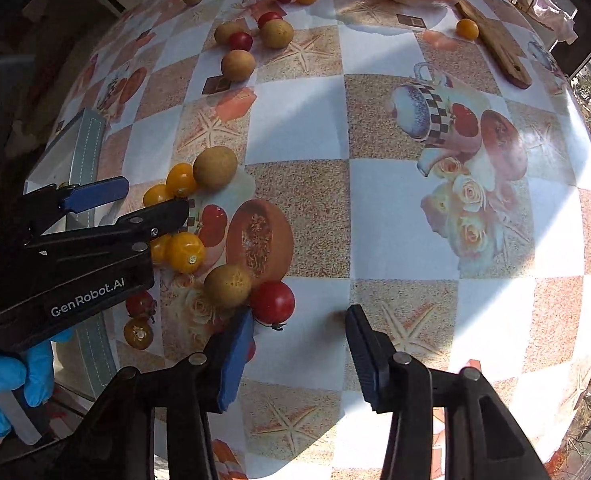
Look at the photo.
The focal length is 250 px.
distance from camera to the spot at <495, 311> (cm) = 10.4
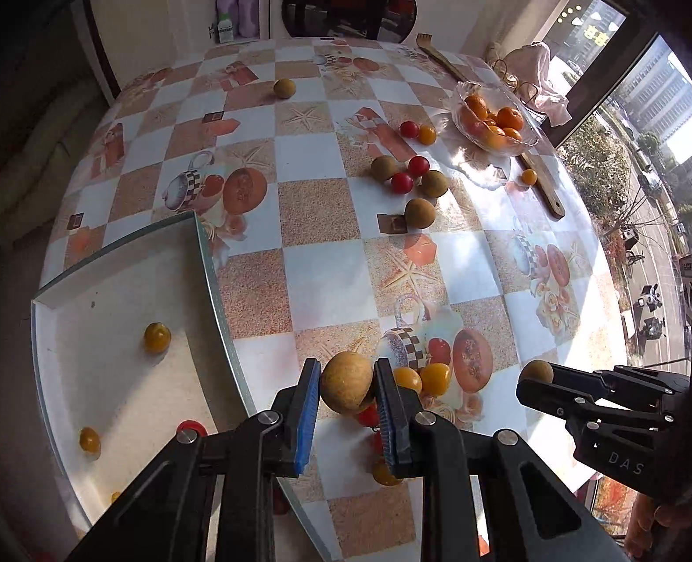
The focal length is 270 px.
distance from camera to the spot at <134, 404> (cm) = 14.6
